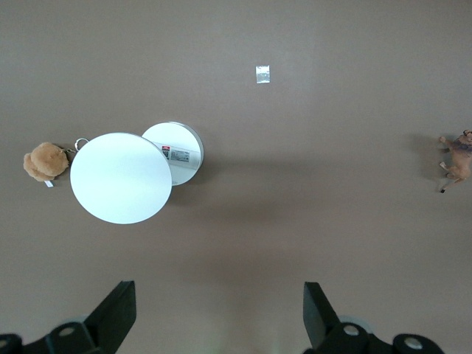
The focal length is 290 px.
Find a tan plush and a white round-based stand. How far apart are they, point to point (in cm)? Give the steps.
Tan plush: pixel (46, 162), depth ≈ 53.2 cm
White round-based stand: pixel (175, 139), depth ≈ 51.8 cm
Offset across the image ≈ 25.0 cm
Depth offset = 53.2 − 51.8 = 1.4 cm
Straight-line distance = √(offset across the image² + depth offset²) = √(25.0² + 1.4²) = 25.0 cm
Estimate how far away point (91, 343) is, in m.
0.096
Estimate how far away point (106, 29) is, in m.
0.499
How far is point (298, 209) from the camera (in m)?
0.579
